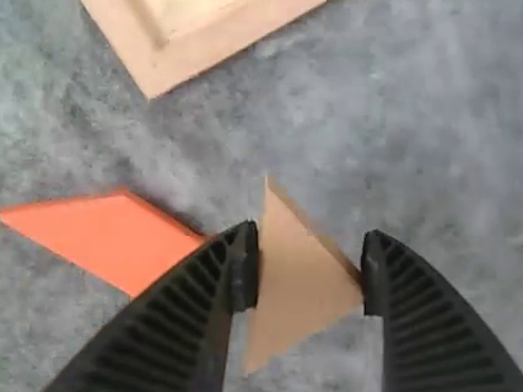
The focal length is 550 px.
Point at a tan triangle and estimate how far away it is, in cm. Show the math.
Pixel: (308, 289)
Opposite edges: (261, 276), (359, 287)
Apparent size = sqrt((359 - 261)^2 + (287 - 276)^2) = 99 px
Physical size ≈ 2.2 cm
Depth = focal length * physical size / apparent size = 550 * 2.2 / 99 = 12.2 cm
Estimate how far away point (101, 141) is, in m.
0.17
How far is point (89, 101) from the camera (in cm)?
16.1
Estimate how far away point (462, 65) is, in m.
0.18
